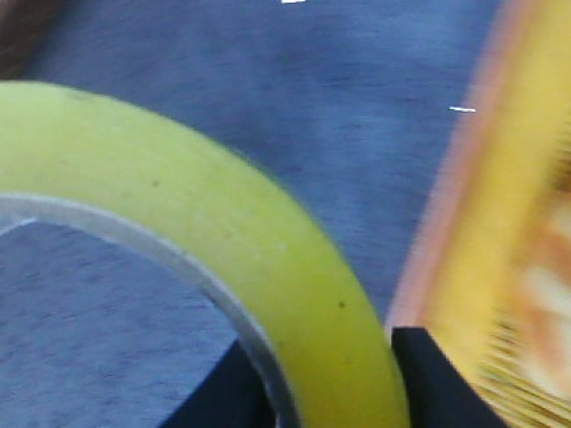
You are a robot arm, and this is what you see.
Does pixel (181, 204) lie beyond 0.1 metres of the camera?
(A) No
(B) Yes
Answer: A
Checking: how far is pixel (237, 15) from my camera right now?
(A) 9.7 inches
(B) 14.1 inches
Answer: B
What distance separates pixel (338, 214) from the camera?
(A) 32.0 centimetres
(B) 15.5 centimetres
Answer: A
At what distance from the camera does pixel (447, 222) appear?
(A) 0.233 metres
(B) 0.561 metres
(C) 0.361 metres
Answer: A
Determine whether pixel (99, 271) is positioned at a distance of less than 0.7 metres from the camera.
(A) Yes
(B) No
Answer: A
